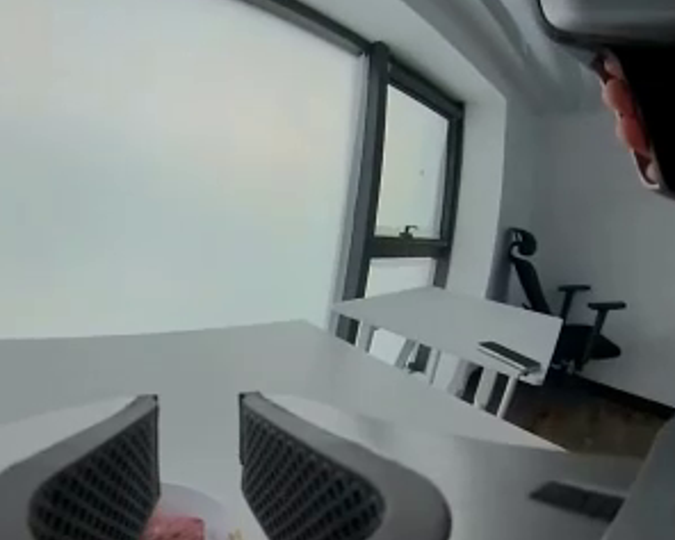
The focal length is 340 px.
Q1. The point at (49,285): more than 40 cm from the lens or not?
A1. Yes

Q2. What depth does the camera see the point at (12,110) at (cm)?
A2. 49.7 cm, roughly.

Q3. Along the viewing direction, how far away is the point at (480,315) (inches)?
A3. Depth: 48.8 in.

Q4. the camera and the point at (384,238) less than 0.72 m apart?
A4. No

